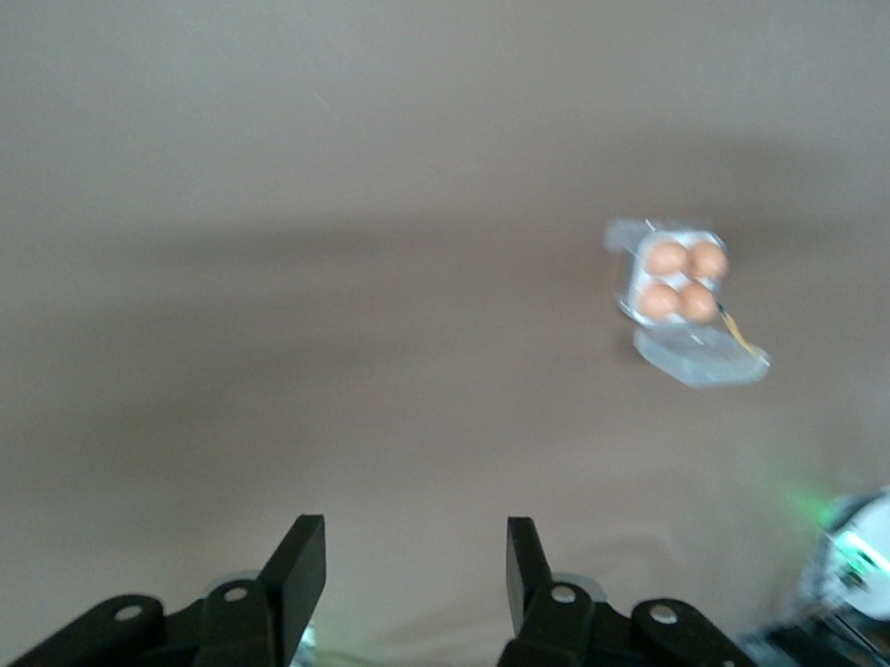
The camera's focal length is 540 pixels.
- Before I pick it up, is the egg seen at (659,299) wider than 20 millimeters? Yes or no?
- yes
